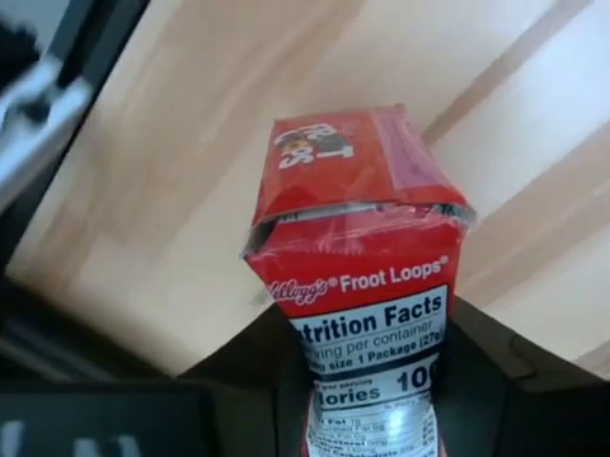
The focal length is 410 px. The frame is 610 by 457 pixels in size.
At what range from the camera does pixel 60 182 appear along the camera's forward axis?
0.16 metres

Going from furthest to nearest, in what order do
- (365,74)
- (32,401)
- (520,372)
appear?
(365,74) > (520,372) > (32,401)

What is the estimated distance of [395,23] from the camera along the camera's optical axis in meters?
0.12

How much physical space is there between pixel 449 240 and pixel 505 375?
0.077ft

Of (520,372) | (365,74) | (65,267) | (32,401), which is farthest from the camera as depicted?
(65,267)

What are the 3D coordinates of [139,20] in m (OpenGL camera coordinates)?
(-0.052, 0.065, -0.130)

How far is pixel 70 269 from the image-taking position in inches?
6.97

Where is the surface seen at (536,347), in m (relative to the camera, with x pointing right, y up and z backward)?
(0.040, -0.020, -0.068)

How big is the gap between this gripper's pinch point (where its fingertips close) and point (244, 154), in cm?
6.9

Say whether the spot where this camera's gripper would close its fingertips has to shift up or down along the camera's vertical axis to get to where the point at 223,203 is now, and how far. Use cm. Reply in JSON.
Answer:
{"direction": "up", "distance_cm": 2.8}

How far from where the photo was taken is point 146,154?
14.8 cm

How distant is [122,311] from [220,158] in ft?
0.30

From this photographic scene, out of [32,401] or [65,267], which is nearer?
[32,401]

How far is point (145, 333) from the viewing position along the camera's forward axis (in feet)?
0.64

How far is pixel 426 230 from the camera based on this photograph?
7.0 centimetres

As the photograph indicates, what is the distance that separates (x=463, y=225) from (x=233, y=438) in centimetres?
5.1

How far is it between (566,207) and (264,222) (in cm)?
12.2

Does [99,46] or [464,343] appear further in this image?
[99,46]

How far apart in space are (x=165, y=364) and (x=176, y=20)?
0.15 m

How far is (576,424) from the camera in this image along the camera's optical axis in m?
0.04

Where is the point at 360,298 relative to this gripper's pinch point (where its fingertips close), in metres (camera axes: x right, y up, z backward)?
(-0.005, 0.006, 0.034)

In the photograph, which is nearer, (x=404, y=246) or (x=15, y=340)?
(x=404, y=246)

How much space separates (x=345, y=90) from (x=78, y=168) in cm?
10.2

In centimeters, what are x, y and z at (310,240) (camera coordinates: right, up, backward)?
(0.1, -0.2, -7.1)

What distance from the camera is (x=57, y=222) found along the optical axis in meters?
0.17

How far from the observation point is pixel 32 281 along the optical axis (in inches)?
7.24

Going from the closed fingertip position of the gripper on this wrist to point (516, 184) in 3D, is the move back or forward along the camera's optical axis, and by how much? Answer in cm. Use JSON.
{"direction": "forward", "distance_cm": 3.3}
